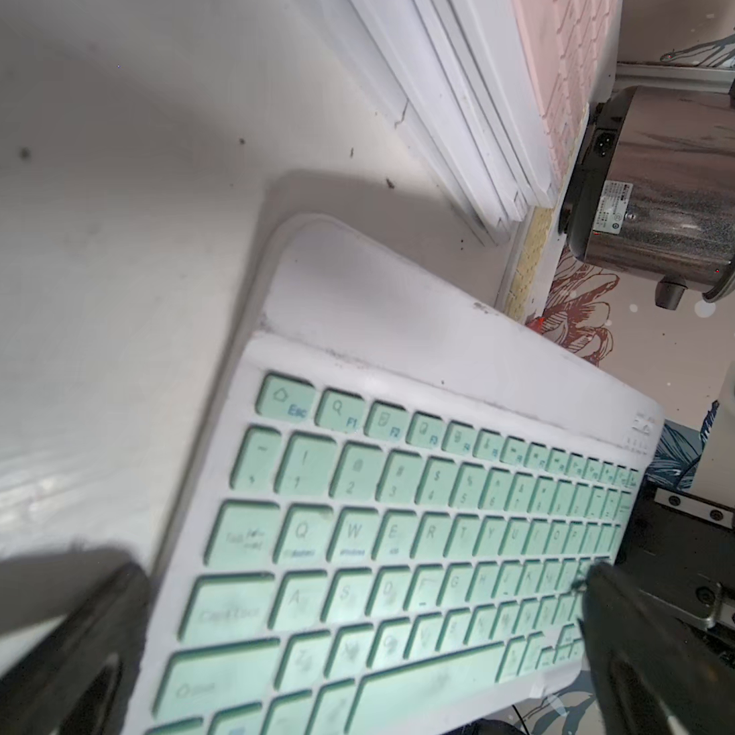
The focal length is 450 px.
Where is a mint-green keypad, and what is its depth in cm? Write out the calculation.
Position in the image: (286, 396)
Endpoints: (259, 392), (311, 407)
Span in pixels = sqrt((311 - 259)^2 + (407 - 392)^2) = 54 px
Physical span: about 1.3 cm
Depth = focal length * physical span / span in pixels = 450 * 1.3 / 54 = 10.8 cm
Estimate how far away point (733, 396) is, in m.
0.265
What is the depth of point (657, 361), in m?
0.642
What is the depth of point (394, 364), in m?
0.124
